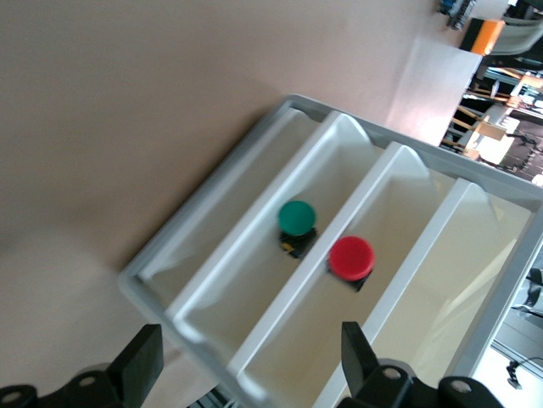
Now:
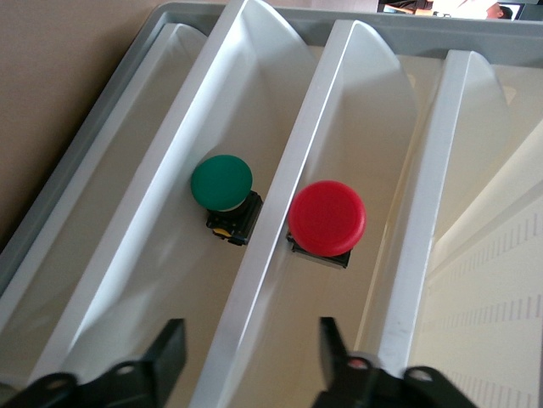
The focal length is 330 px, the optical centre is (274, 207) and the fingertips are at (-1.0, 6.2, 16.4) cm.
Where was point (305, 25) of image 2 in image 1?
[375, 135]
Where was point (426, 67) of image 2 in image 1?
[446, 180]
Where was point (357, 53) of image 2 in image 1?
[402, 162]
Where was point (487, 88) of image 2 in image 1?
[481, 206]
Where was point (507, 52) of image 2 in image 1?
[496, 189]
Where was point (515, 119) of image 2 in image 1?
[502, 230]
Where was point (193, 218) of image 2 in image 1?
[272, 234]
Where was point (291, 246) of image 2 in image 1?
[327, 268]
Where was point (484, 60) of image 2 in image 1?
[481, 189]
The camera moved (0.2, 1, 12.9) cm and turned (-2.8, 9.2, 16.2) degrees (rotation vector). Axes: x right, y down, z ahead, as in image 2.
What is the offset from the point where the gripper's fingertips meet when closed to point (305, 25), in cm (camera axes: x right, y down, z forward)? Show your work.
Same point in image 1: (375, 135)
Lens distortion: small
With the camera's turn undone = (375, 135) rotated by (2.8, -9.2, -16.2) degrees = (295, 103)
Shift in y = 103 − 25 = 78 px
Pixels from centre = 103 − 207 = -104 px
Depth = (focal length × move down − pixels from centre × move ahead) ÷ shift = (330 × 1 − (-104) × 12.9) ÷ 78 = (330 − (-1341.6)) ÷ 78 = 1671.6 ÷ 78 = 21.4 cm
Right of the camera = (x − centre x) × depth ÷ focal length = (305 − 274) × 21.4 ÷ 330 = 2.0 cm
Down from the camera = (y − centre y) × depth ÷ focal length = (25 − 207) × 21.4 ÷ 330 = -11.8 cm
Offset = (right, down, depth) − fingertips = (2.0, -11.8, 21.4) − (-1.0, 6.2, 16.4) = (3.0, -18.0, 5.0) cm
Would closing now pinch that exact spot? no
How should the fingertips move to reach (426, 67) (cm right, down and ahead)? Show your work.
Same point in image 1: (446, 180)
Lens distortion: small
With the camera's turn undone = (446, 180) rotated by (2.8, -9.2, -16.2) degrees = (370, 129)
Shift in y = 129 − 67 = 62 px
Pixels from centre = 129 − 207 = -78 px
Depth = (focal length × move down − pixels from centre × move ahead) ÷ shift = (330 × 1 − (-78) × 12.9) ÷ 62 = (330 − (-1006.2)) ÷ 62 = 1336.2 ÷ 62 = 21.6 cm
Right of the camera ≈ 10.1 cm
Down from the camera ≈ -9.3 cm
Offset = (right, down, depth) − fingertips = (10.1, -9.3, 21.6) − (-1.0, 6.2, 16.4) = (11.1, -15.5, 5.2) cm
Would closing now pinch that exact spot? no
